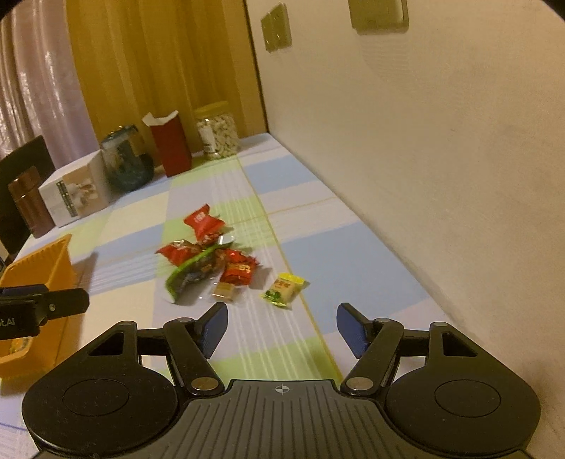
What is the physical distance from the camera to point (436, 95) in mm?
154

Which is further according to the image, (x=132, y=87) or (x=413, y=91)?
(x=132, y=87)

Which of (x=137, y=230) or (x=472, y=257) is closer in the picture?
(x=472, y=257)

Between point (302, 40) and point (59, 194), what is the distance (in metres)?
0.660

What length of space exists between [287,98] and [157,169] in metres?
0.425

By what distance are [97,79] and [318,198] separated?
68.5 centimetres

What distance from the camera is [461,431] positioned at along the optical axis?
34 mm

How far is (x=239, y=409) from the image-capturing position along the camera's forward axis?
4.9 centimetres

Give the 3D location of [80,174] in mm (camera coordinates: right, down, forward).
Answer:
(-494, -172, 498)

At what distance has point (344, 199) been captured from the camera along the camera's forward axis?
401 mm

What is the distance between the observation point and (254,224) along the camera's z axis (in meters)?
0.389

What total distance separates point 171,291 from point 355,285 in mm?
198

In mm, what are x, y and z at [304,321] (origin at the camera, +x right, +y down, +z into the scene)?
(23, 75, 249)

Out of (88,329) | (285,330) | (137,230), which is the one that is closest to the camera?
(285,330)

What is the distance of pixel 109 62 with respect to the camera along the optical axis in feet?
1.557

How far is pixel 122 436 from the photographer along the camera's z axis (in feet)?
0.113

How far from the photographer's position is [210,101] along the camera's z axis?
646 mm

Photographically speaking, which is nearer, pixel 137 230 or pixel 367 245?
pixel 367 245

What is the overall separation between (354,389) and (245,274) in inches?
9.42

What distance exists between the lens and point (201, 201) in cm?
47.8

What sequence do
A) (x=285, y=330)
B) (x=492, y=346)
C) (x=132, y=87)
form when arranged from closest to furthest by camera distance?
(x=492, y=346), (x=285, y=330), (x=132, y=87)

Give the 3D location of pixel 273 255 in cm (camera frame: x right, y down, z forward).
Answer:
(-0.9, 1.3, 33.1)

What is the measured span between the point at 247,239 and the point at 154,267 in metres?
0.144
